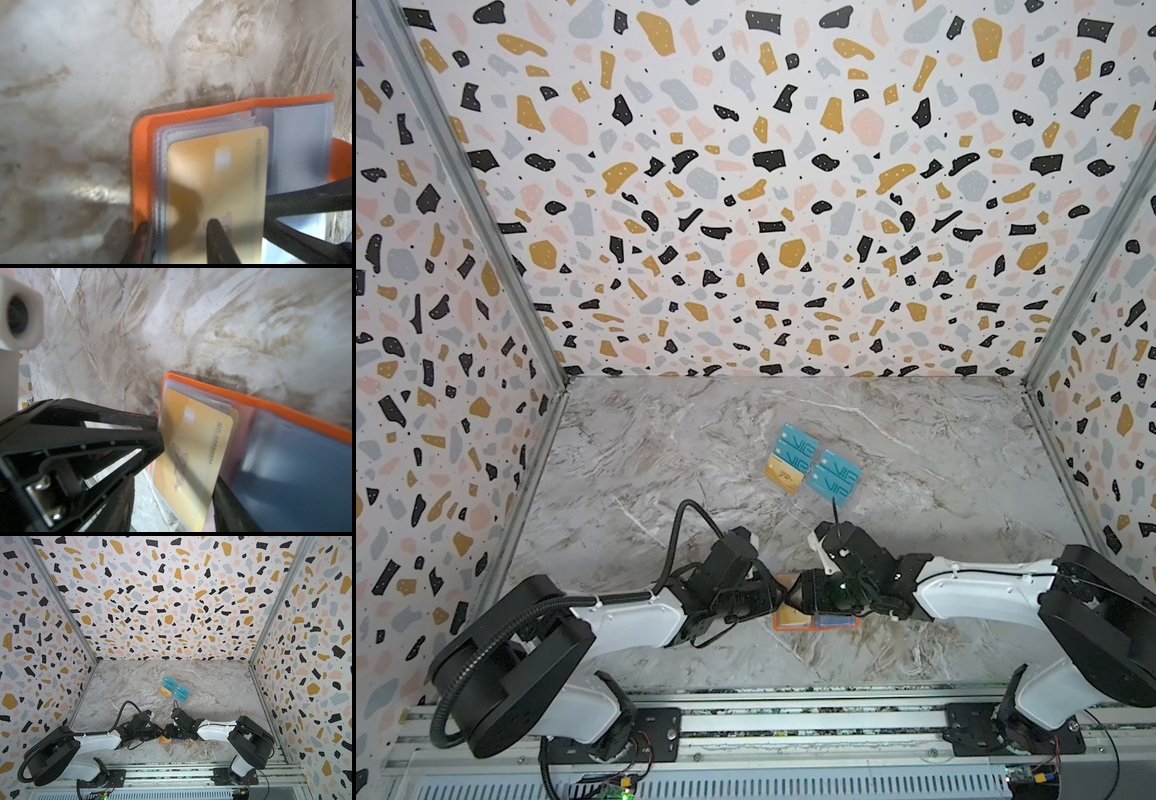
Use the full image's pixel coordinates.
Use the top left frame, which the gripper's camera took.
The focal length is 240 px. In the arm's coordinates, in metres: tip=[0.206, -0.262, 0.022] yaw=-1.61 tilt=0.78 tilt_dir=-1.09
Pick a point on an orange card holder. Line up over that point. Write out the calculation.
Orange card holder: at (141, 163)
Where the gripper would land: (174, 236)
Gap right in the image: about -0.010 m
Gap up in the image: about 0.028 m
Image right, in the arm's axes = (cos(yaw), sin(yaw)) = (cos(-1.61), sin(-1.61)) = (-0.039, -0.999)
Image up, in the arm's axes = (-sin(yaw), cos(yaw)) = (0.999, -0.039)
Move = gap right * image right + gap up * image up = -0.010 * (-0.039, -0.999) + 0.028 * (0.999, -0.039) = (0.028, 0.009) m
Goal = tip + move = (0.206, -0.262) + (0.028, 0.009) = (0.234, -0.253) m
Distance to move = sqrt(0.028^2 + 0.009^2) = 0.029 m
Already lined up (within 0.02 m)? 0.029 >= 0.02, so no
